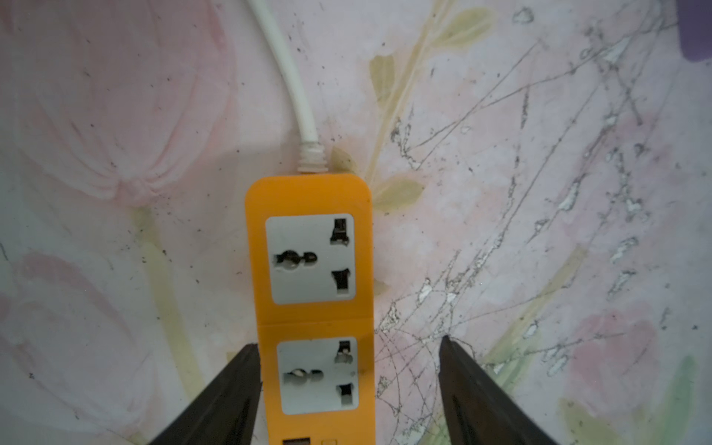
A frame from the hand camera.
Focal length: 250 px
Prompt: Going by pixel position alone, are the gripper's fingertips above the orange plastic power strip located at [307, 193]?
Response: no

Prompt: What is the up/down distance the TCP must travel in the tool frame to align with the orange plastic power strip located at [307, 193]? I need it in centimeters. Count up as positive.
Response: 5.4

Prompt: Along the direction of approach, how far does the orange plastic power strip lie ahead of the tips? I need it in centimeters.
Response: 2.2

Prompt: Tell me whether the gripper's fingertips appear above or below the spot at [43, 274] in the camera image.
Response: below

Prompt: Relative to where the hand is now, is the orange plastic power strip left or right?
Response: left

